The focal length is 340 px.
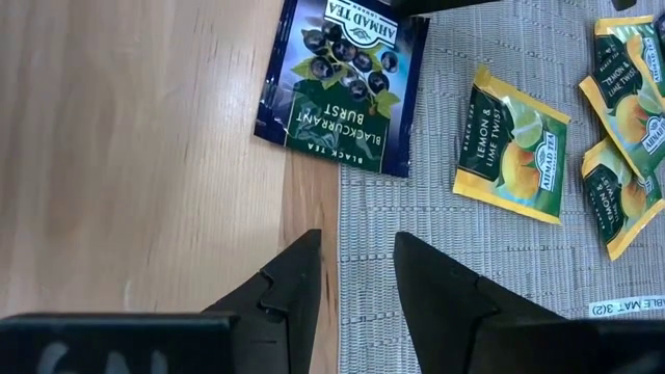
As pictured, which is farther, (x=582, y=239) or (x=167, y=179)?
(x=582, y=239)

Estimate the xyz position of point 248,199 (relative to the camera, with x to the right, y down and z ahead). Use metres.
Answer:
(-0.030, 0.003, 0.117)

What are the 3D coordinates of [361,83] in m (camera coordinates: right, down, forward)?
(0.010, -0.043, 0.136)

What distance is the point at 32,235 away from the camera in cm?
9.2

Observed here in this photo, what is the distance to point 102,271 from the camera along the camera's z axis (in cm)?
9.8

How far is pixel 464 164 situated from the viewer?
0.157m

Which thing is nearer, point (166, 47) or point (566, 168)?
point (166, 47)

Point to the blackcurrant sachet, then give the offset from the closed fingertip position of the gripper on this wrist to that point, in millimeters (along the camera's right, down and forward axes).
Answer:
(343, 88), offset (-7, -59, 23)

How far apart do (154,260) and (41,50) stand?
0.226 feet

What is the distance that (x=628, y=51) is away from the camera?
21.1 centimetres

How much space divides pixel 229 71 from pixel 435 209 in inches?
4.01

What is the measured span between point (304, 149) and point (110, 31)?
0.072 meters

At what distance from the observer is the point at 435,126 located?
15.4cm

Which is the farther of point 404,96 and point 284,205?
point 404,96

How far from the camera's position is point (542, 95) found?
0.619 feet

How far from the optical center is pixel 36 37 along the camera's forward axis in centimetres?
9.6

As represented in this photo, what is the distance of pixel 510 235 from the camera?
169mm

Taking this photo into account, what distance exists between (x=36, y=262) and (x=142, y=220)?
0.091 feet
